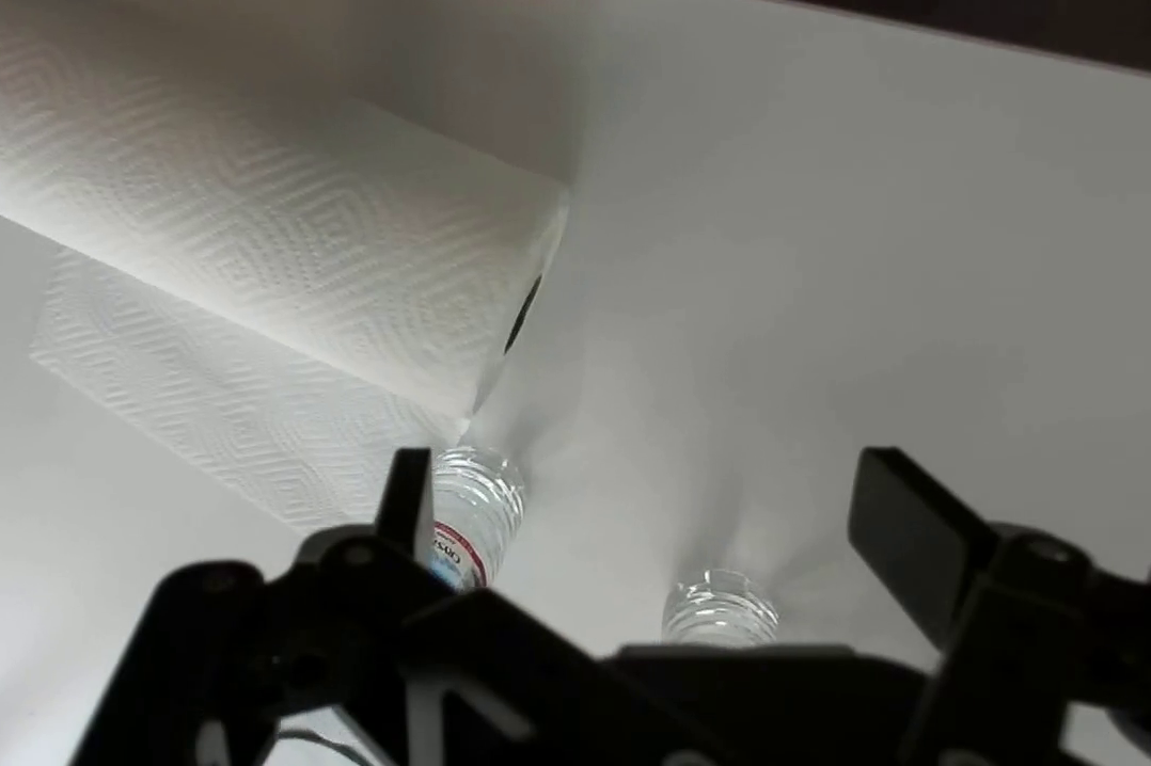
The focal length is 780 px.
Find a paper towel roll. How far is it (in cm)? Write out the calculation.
Pixel: (349, 234)
Edges: (164, 291), (261, 70)
Size in pixels = sqrt((261 - 164)**2 + (291 - 70)**2) = 241 px
Physical size ~ 11.0 cm
Depth = focal length * physical size / size in pixels = 780 * 11.0 / 241 = 35.6 cm
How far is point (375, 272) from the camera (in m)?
0.328
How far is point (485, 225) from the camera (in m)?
0.326
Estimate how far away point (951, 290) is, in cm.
38.3
